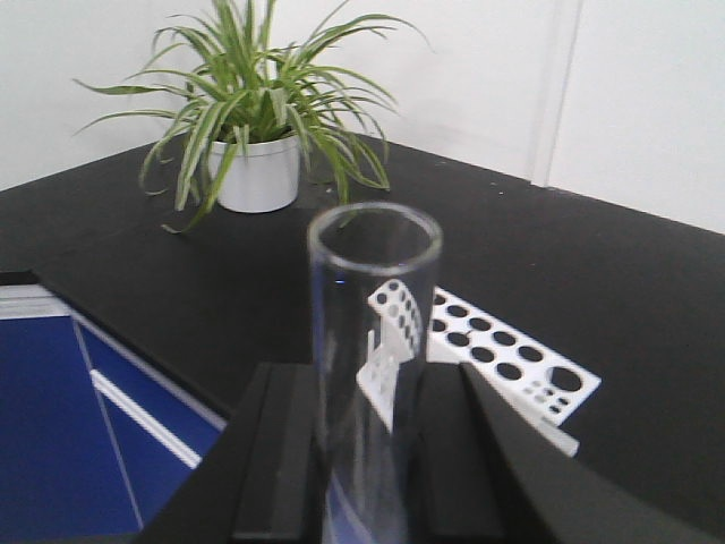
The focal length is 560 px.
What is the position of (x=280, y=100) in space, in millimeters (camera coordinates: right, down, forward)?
(-119, -221, 806)

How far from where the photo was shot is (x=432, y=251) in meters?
0.09

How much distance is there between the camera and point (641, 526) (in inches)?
2.59

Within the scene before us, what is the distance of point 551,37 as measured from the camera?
94.1cm

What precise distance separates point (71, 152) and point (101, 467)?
0.60m

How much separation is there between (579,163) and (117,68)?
88.6 centimetres

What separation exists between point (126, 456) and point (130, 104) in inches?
26.65

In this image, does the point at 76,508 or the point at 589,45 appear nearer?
the point at 589,45

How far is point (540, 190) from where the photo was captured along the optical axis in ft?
3.40

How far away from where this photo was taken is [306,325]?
27.02 inches

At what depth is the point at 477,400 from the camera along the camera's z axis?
0.10 metres

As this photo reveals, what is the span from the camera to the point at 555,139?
1.01m

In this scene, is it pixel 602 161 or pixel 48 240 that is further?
pixel 602 161

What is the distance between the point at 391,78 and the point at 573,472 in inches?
45.70

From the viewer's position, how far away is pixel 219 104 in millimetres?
782

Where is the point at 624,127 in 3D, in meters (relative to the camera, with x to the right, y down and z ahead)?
(0.431, -0.209, 0.931)

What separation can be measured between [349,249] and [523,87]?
1.00 m

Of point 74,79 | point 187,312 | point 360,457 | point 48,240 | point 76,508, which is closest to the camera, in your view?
point 360,457

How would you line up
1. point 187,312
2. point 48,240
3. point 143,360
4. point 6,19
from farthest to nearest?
point 6,19 → point 48,240 → point 187,312 → point 143,360

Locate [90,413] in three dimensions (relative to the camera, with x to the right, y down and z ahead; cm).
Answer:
(-47.4, 27.7, 98.0)

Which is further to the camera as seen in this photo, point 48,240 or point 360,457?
point 48,240

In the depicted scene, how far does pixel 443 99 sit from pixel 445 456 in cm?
109.1

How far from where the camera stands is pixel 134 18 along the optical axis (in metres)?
1.08
